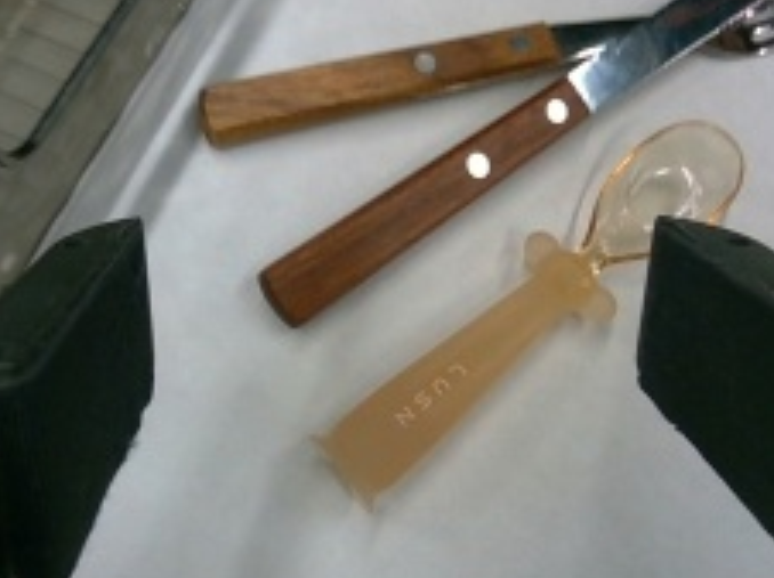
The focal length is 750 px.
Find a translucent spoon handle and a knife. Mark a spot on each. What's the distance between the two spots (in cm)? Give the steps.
Translucent spoon handle: at (405, 415), depth ≈ 16.2 cm
Knife: at (347, 254), depth ≈ 18.1 cm
Gap across the image ≈ 3.6 cm
Depth gap = 18.1 - 16.2 = 1.9 cm
Total distance = √(gap across the image² + depth gap²) = √(3.6² + 1.9²) = 4.1 cm
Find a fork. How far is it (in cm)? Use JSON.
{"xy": [255, 107], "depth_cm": 19.6}
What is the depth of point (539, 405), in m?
0.180
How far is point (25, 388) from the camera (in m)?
0.065
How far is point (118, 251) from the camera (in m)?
0.087
